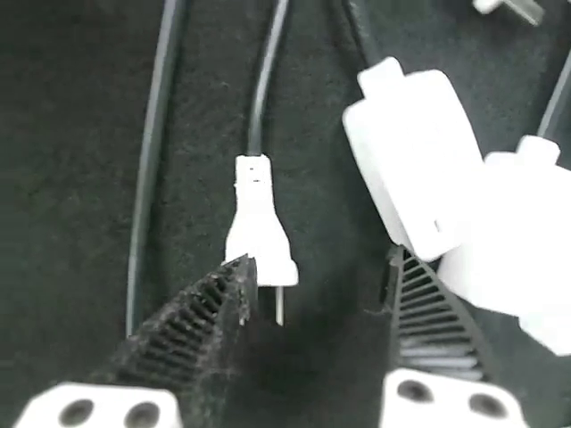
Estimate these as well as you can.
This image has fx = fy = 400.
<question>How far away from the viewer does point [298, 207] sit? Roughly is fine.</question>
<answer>Around 135 millimeters</answer>
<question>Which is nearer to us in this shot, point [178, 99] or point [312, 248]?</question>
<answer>Point [178, 99]</answer>
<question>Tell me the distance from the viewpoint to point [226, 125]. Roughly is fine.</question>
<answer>Around 124 millimeters</answer>
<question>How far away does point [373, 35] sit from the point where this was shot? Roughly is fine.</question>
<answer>Around 124 millimeters</answer>
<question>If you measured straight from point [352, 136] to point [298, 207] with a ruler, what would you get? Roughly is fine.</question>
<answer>Around 29 millimeters</answer>
